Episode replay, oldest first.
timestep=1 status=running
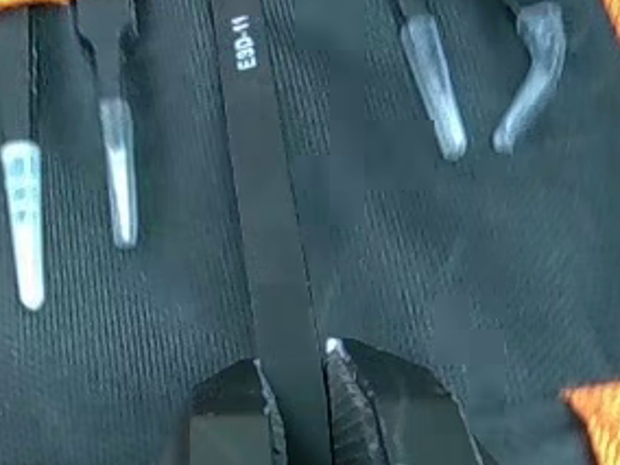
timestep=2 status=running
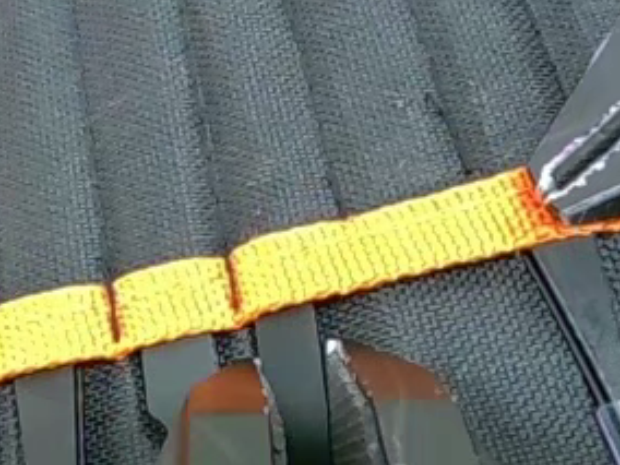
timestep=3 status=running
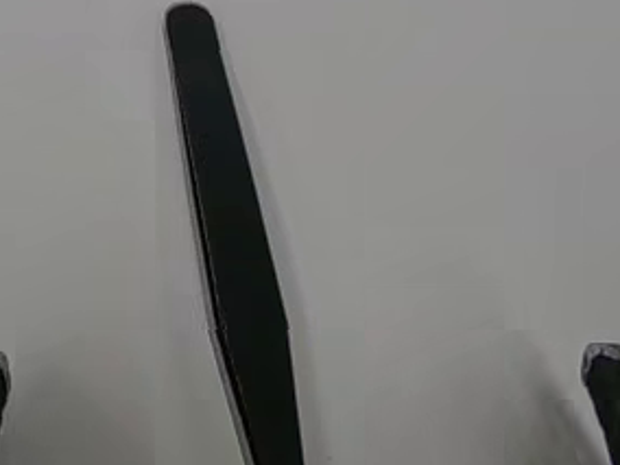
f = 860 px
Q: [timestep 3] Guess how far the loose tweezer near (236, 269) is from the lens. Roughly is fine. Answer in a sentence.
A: I'd say 113 millimeters.
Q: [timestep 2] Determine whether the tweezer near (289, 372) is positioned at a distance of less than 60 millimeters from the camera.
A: no
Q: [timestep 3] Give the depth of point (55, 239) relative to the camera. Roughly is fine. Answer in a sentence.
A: Point (55, 239) sits about 117 millimeters away.
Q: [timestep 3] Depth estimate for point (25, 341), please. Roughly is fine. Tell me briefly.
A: About 106 millimeters from the camera.
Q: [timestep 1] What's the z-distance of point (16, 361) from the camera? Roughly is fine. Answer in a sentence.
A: It's 117 millimeters away.
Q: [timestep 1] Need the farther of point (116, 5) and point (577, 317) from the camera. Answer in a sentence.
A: It would be point (116, 5).
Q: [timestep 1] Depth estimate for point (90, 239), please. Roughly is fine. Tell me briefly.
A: Maybe 125 millimeters.
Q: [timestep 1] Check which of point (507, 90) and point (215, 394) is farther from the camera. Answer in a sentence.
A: I'd go with point (507, 90).
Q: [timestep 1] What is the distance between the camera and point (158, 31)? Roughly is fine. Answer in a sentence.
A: It's about 141 millimeters away.
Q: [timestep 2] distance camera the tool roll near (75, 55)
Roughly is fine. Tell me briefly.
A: Approximately 129 millimeters.
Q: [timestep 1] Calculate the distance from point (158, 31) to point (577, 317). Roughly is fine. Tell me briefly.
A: 78 millimeters or so.
